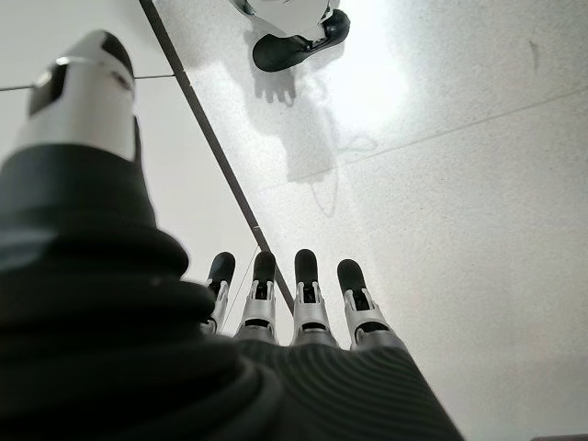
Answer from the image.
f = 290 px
So how far away from us is the surface at 474,426 in this picture?
Somewhere near 97.4 centimetres.
What's the camera depth reading for the surface at 200,232?
Close to 48.9 centimetres.
Do you think the surface at 503,61 or the surface at 435,298 is closer to the camera?
Going with the surface at 503,61.
Work out how far the surface at 228,69 is from the camera's viewpoint.
61.3 centimetres, roughly.
Find the distance between the surface at 543,35 and the camera.
It's roughly 52.9 centimetres from the lens.
From the surface at 435,298, how far is the surface at 474,426?
About 53.9 centimetres.
need distance the surface at 415,105 to the surface at 503,61
They're about 15.7 centimetres apart.
